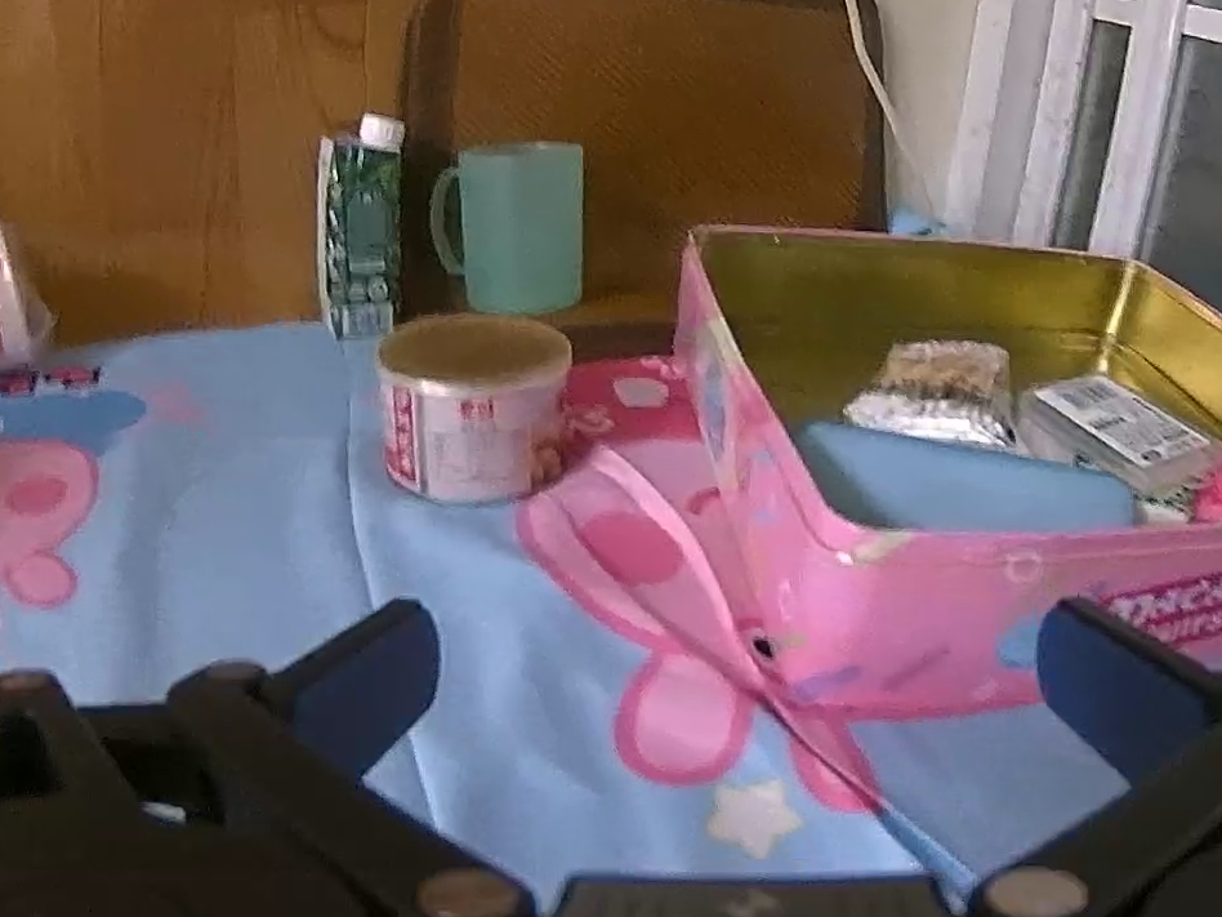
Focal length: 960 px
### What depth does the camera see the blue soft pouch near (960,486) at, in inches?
13.0

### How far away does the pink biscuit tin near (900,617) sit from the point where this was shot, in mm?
277

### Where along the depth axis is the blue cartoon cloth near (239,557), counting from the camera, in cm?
31.8

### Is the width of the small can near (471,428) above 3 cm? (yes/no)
Yes

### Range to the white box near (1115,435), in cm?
38.5

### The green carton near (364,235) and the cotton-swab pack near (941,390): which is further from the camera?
green carton

